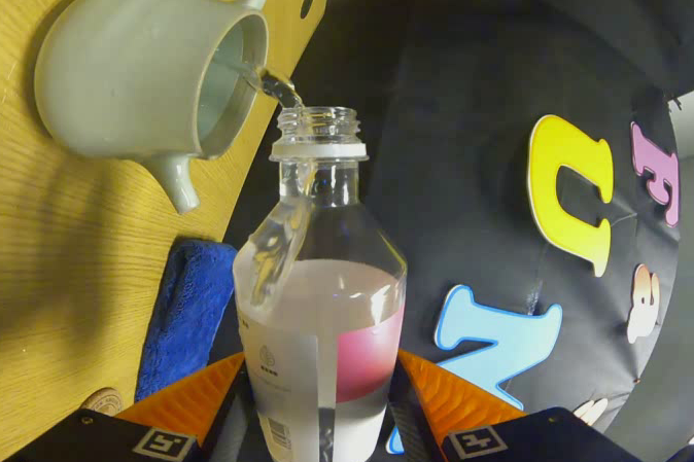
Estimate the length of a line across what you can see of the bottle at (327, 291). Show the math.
Actual span ≈ 5.2 cm
Endpoints: (237, 301), (405, 283)
Span in pixels = √((405 - 237)² + (301 - 283)²) = 169 px
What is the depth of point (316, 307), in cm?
8.5
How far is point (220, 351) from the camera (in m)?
0.436
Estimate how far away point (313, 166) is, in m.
0.097
